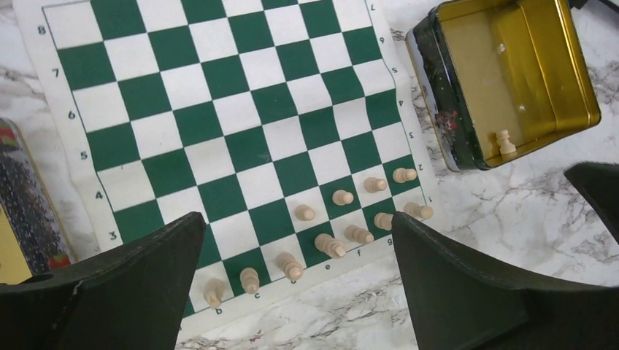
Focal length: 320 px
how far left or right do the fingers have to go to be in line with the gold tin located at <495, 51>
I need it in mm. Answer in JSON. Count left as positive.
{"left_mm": -230}
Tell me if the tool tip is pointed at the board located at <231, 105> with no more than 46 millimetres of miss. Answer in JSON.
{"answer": false}
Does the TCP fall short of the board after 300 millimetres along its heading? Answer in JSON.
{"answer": false}
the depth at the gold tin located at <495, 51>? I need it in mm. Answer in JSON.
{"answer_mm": 377}
